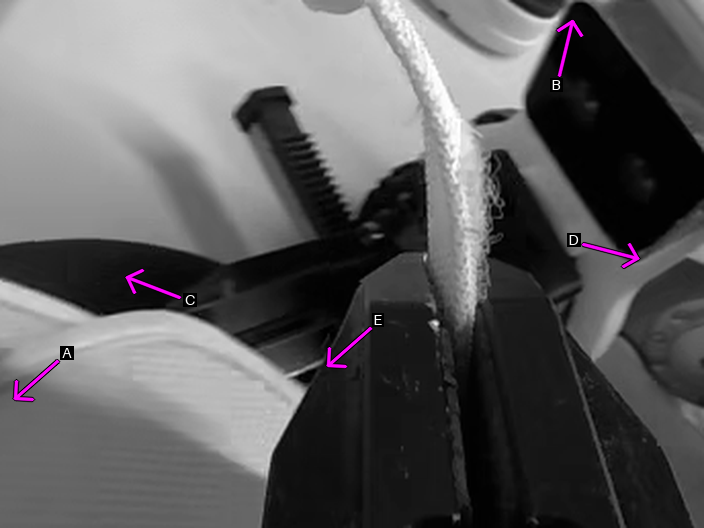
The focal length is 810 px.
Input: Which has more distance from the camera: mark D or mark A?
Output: mark D
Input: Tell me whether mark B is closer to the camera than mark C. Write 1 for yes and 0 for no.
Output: 1
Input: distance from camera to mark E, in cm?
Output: 7.2 centimeters
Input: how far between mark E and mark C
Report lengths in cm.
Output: 9.4 centimeters
